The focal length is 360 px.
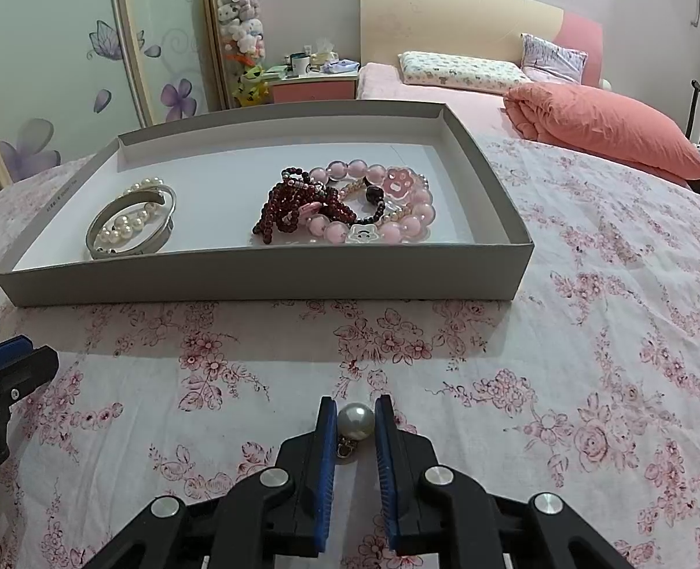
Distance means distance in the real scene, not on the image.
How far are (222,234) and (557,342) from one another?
192 mm

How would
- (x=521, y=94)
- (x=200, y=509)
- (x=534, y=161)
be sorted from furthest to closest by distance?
(x=521, y=94), (x=534, y=161), (x=200, y=509)

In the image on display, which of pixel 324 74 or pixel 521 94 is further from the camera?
pixel 324 74

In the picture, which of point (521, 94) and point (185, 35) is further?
point (185, 35)

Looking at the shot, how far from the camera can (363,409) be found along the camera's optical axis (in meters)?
0.117

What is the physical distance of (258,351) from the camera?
0.482 feet

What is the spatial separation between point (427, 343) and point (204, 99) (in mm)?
2167

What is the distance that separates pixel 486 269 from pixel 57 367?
219mm

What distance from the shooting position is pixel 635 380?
0.412ft

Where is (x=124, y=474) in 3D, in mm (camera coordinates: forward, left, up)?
(105, 90, -72)

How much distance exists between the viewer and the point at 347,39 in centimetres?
174.0

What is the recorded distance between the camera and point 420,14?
5.051 ft

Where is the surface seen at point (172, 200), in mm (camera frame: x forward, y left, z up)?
(220, 121, 60)

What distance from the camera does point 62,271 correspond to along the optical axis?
147mm

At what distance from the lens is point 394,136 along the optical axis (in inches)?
11.55

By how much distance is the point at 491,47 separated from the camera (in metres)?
1.607

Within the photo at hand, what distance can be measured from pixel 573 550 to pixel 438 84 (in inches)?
69.63

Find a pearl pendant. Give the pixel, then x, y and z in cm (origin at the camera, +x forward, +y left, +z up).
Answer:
[355,421], at (11.4, -0.2, -4.6)
